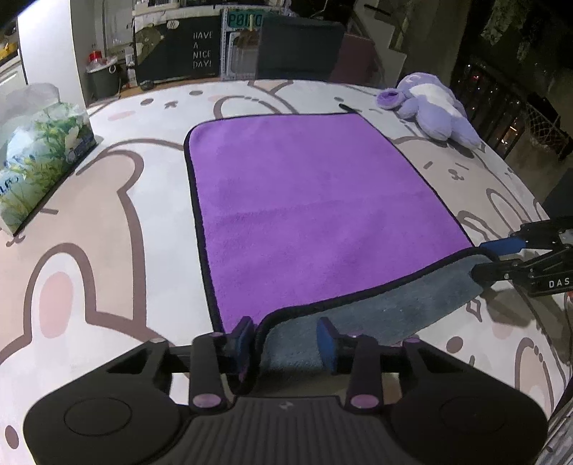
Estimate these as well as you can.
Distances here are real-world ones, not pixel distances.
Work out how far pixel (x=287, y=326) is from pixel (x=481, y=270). ~195 mm
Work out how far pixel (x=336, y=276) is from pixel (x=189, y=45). ~1965 mm
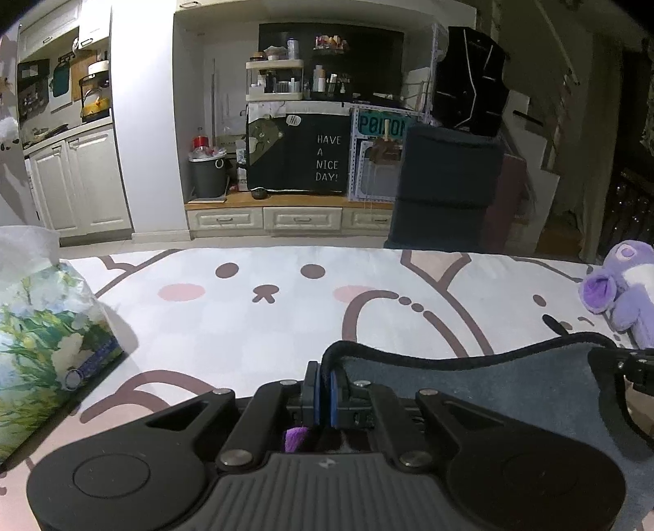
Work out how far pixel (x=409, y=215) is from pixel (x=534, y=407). ~863 mm
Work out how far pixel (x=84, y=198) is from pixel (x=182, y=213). ~825 mm
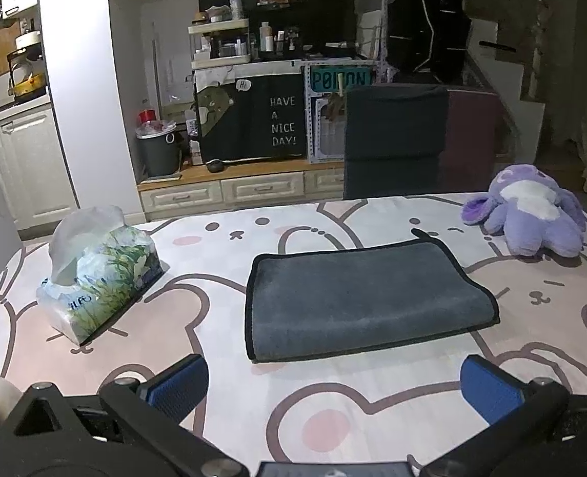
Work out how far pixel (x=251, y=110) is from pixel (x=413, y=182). ~1101 mm
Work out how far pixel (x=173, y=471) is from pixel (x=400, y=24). ~2115 mm
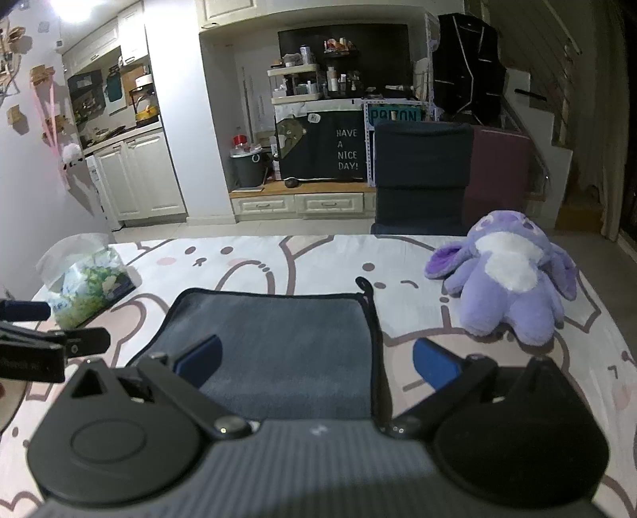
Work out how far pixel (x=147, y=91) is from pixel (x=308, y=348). ~2600 mm
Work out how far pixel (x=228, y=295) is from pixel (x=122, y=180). ~2489 mm
